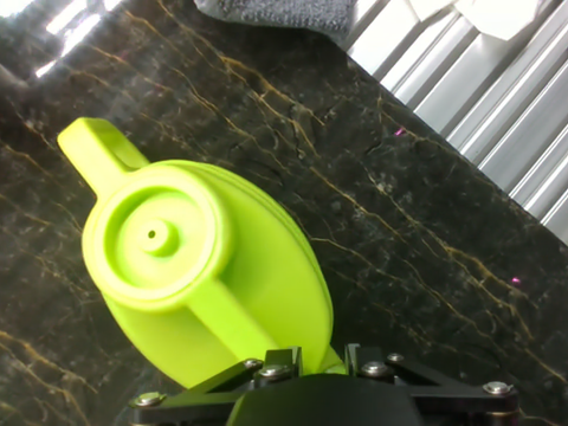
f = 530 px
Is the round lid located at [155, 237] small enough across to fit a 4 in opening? Yes
